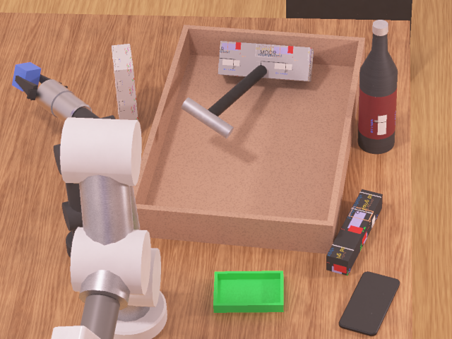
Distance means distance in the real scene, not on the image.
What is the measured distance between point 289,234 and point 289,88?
1.641 feet

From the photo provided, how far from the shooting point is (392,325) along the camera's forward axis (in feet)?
9.550

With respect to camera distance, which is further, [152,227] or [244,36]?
[244,36]

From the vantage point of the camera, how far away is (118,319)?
289.4 cm

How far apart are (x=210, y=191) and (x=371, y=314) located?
0.465 meters

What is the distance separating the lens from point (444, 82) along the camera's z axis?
4698 millimetres

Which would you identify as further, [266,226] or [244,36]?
[244,36]

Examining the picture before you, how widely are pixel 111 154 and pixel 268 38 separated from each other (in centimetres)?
102.4

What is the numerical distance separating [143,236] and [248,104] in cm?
89.3

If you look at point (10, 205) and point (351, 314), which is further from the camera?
point (10, 205)

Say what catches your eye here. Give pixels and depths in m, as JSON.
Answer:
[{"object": "box", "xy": [354, 232], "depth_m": 3.042}, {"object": "hammer", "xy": [223, 103], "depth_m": 3.222}]

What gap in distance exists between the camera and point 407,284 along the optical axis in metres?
2.988

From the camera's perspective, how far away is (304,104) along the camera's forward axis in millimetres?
3397

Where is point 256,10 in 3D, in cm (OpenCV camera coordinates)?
(9.7, -49.8, 500.4)

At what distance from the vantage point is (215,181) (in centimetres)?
322.2

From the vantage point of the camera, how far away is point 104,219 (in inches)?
100.51

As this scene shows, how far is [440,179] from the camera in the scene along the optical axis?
4.376 meters

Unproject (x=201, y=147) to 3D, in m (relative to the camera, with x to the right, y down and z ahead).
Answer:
(-0.051, -0.045, 3.302)
